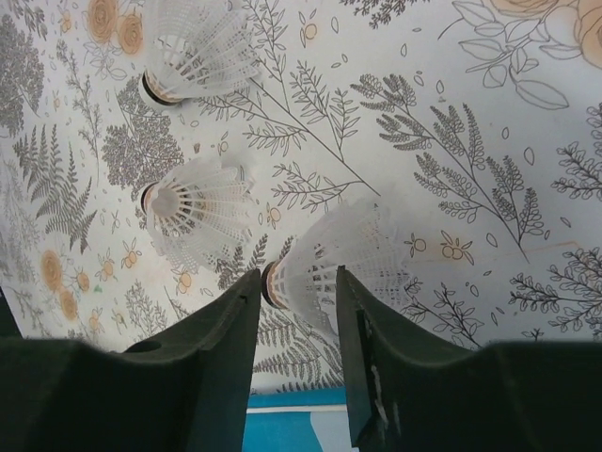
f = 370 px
Is pixel (435, 191) nearer than 40 cm to the camera or not? (yes/no)

Yes.

Is pixel (71, 67) nearer than 20 cm to the camera or not? (yes/no)

No.

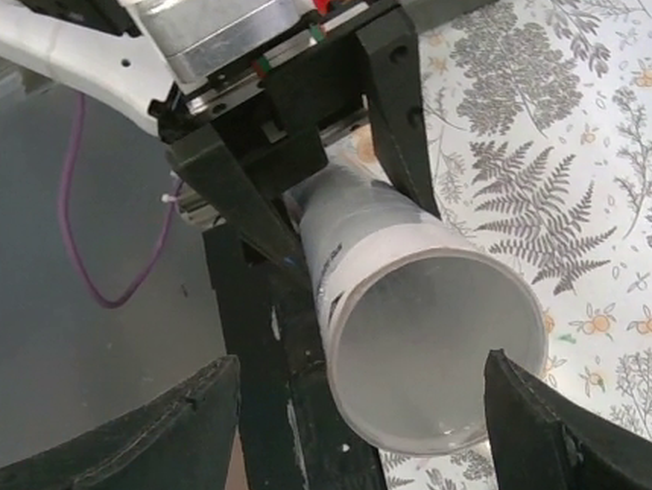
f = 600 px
Is pixel (259, 81) nearer than 30 cm to the camera or not? (yes/no)

Yes.

Is pixel (63, 184) nearer than 50 cm to the camera or not? (yes/no)

No.

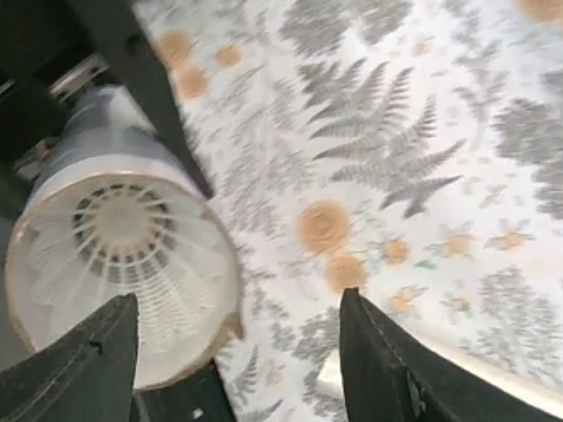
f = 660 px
Is pixel (506, 396) nearer than 21 cm to the camera or not? (yes/no)

Yes.

Is pixel (148, 245) nearer than 10 cm to the camera or not? (yes/no)

No.

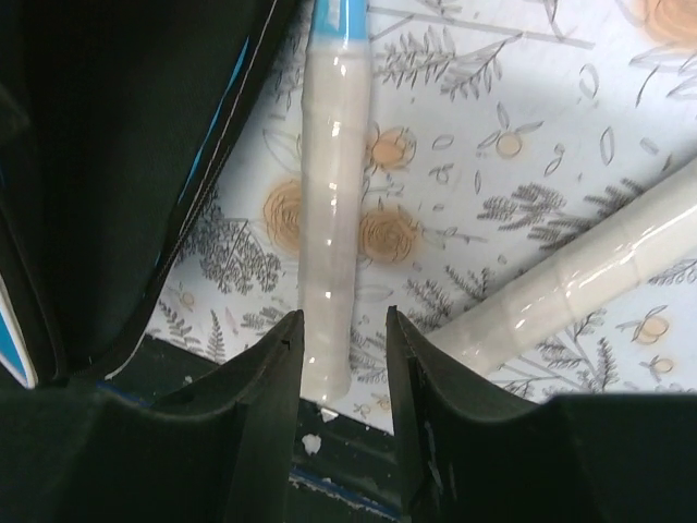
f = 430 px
Is pixel (342, 377) nearer than 51 cm to the camera or not? (yes/no)

Yes.

Is pixel (114, 232) nearer than 30 cm to the camera or not? (yes/no)

Yes.

